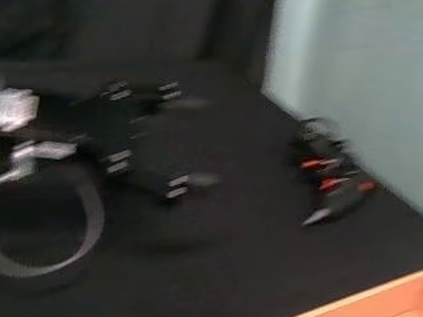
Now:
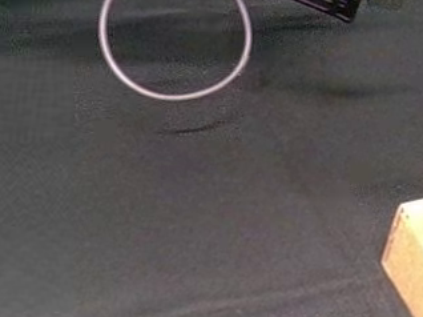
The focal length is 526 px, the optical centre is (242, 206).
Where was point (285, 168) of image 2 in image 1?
out of view
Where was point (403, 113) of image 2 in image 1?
[218, 263]
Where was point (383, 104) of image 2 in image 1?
[203, 257]
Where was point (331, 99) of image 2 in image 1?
[163, 255]
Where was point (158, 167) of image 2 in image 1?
out of view
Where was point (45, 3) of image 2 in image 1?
out of view
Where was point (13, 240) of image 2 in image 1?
out of view
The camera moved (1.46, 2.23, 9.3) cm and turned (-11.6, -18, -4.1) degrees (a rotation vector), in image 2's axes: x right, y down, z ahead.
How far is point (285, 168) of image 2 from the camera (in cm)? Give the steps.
In image 1: out of view, so can't triangulate
Depth ~ 29.8 cm
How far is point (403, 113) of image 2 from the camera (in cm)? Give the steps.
In image 1: (218, 263)
Lens distortion: small
With the camera's turn undone = (218, 263) rotated by (11.6, 18, 4.1) degrees = (387, 160)
Disparity in y = 160 - 113 = 47 px
Pixels from centre = 160 - 206 = -46 px
Depth = (focal length * move down - pixels from centre * move ahead) / disparity = (526 * 2.23 - (-46) * 9.3) / 47 = (1172.98 - (-427.8)) / 47 = 1600.78 / 47 = 34.1 cm
